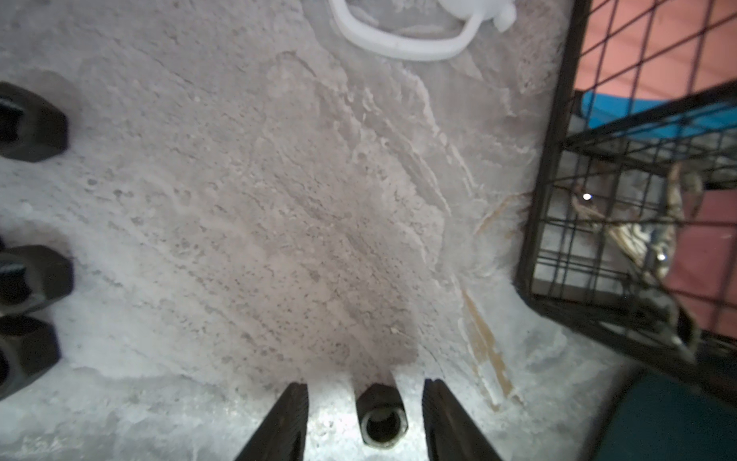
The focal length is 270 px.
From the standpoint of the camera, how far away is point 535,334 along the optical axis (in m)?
0.112

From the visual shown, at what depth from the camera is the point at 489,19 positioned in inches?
3.88

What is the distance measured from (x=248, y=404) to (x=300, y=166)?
84 millimetres

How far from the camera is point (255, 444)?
0.064m

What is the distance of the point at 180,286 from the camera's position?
92 mm

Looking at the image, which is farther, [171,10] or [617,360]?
[617,360]

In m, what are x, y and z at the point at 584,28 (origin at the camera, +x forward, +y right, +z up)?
(0.100, 0.078, 0.068)

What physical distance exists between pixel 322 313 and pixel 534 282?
0.085 meters

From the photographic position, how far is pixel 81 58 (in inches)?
3.31

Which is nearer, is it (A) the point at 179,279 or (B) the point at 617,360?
(A) the point at 179,279

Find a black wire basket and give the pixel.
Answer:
(540,241)

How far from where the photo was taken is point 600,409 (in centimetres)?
11.8

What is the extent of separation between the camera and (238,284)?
94 millimetres

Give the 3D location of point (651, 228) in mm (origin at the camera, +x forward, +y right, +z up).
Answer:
(83, 87, 1)

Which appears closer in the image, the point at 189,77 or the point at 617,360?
the point at 189,77

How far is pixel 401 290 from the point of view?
0.103 m

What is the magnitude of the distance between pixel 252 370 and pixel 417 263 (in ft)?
0.235

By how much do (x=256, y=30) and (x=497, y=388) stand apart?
0.157 metres
